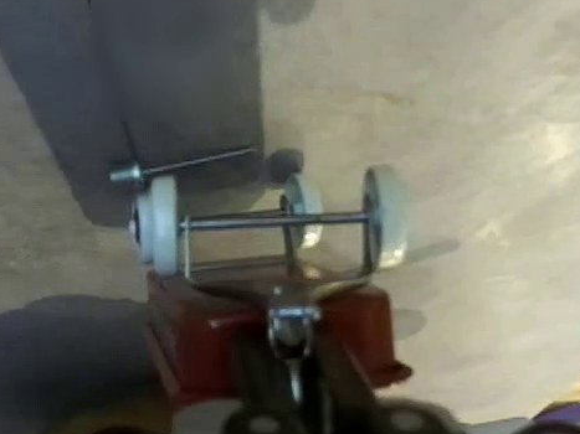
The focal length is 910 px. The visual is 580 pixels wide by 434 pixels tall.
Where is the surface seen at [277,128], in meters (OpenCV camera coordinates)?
(-0.004, -0.022, 0.235)

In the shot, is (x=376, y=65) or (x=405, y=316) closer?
(x=376, y=65)

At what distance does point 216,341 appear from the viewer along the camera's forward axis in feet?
0.571

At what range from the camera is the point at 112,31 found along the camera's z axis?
0.609ft

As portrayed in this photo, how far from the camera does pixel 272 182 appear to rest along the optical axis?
10.31 inches

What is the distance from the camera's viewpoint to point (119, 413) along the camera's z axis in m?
0.360

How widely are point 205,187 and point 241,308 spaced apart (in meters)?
0.085

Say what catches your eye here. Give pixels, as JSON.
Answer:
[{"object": "cart", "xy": [204, 339]}]

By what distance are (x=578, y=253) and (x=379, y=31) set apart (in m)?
0.188

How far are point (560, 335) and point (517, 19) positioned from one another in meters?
0.285

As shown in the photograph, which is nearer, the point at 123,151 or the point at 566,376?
the point at 123,151

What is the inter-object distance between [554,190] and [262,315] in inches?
6.45

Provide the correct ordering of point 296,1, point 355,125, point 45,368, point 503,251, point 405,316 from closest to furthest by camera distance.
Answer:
point 296,1, point 355,125, point 503,251, point 45,368, point 405,316

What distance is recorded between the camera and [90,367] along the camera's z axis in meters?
0.380

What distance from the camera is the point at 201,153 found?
23.9cm

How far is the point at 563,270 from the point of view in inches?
14.98

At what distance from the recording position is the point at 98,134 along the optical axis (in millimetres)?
219

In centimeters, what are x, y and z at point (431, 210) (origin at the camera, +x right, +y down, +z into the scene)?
(4.3, -0.2, 30.3)
